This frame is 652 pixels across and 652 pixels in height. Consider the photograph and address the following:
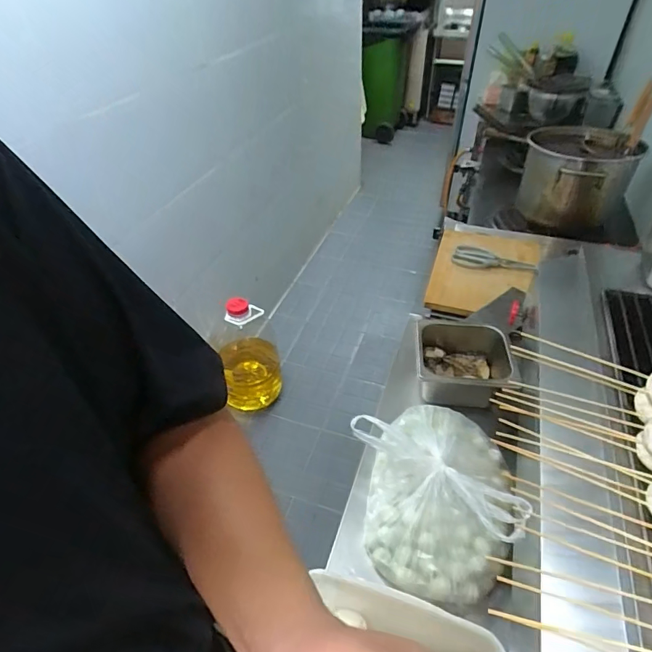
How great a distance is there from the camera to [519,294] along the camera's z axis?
0.95m

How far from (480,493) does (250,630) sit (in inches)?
15.60

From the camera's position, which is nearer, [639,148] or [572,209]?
[639,148]

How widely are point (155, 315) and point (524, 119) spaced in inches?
78.75

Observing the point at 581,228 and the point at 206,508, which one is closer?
the point at 206,508

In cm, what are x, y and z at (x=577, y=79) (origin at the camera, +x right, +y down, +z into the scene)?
(104.0, -101.7, 178.9)

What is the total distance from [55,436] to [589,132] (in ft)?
4.74

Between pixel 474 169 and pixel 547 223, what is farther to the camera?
pixel 474 169

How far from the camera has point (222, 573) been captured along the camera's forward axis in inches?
10.13

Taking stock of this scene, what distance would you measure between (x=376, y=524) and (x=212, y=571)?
15.16 inches

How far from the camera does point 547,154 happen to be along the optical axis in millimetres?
1122

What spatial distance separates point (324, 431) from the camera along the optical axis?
1.63 meters

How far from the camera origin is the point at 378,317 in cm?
210.9

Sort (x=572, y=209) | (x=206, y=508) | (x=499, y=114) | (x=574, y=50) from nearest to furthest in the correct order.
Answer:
(x=206, y=508)
(x=572, y=209)
(x=574, y=50)
(x=499, y=114)

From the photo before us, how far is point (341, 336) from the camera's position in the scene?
204.4cm

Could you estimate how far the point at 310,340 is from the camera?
203.1 cm

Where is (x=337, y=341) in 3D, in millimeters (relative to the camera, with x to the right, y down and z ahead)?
(54, 73, 2008)

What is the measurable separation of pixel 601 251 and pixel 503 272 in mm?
239

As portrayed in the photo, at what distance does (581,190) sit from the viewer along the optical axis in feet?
3.77

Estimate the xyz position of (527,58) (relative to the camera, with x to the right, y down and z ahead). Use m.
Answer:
(0.831, -1.100, 1.793)

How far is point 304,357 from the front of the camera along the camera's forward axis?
194.7cm

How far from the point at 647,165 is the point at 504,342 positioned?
95.2 cm

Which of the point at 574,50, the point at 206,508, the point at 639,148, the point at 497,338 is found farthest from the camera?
the point at 574,50
